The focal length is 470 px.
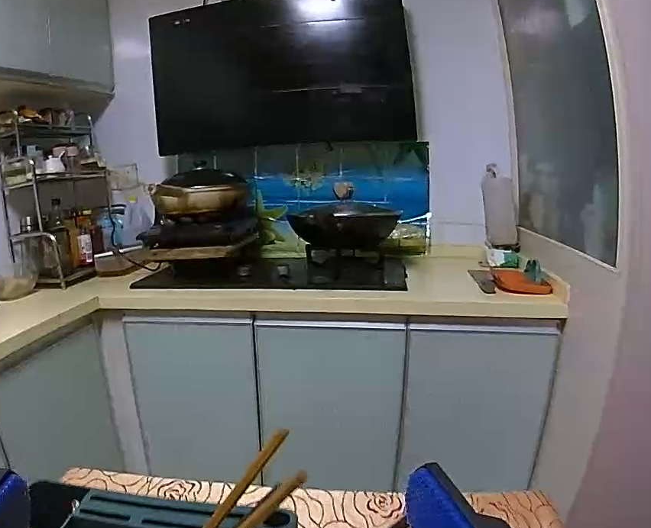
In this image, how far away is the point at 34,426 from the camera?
870mm

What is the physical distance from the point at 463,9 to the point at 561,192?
0.766m

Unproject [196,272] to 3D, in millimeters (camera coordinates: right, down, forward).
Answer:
(-371, 20, 1332)

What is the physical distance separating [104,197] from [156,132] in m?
0.340

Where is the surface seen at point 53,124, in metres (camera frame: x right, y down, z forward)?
(-0.870, -0.506, 1.340)

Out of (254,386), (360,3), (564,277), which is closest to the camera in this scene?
(564,277)

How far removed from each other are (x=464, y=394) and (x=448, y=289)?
25.6 cm

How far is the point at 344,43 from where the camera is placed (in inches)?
54.12

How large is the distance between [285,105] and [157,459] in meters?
1.162

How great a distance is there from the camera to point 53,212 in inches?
53.04

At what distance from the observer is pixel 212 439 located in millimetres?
1190

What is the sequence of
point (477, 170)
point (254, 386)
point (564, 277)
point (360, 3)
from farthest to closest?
point (477, 170) > point (360, 3) > point (254, 386) > point (564, 277)

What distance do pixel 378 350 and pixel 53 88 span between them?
127.0cm

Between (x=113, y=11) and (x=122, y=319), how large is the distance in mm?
1261

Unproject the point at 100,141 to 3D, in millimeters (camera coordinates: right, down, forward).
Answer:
(-839, -507, 1640)

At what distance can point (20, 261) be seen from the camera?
1282 mm

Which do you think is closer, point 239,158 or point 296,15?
point 296,15

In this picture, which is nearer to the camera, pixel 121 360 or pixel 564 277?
pixel 564 277

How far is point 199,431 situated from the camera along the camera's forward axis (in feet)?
3.905

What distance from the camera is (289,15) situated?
137.1cm

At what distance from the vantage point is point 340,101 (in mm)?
1418

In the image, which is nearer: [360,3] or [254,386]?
[254,386]

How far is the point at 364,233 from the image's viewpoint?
1.249 metres
